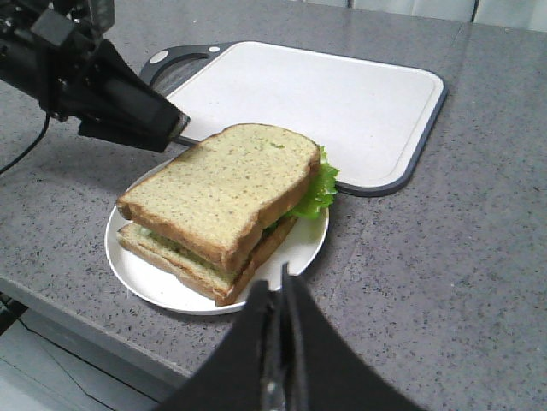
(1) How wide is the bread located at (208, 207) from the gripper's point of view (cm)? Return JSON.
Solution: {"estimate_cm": 11.0}
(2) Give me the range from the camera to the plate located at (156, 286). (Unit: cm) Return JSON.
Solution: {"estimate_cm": 32.4}
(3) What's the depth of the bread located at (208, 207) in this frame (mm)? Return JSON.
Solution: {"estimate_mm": 296}
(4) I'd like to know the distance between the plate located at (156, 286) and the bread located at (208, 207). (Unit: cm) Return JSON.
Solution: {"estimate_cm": 8.0}
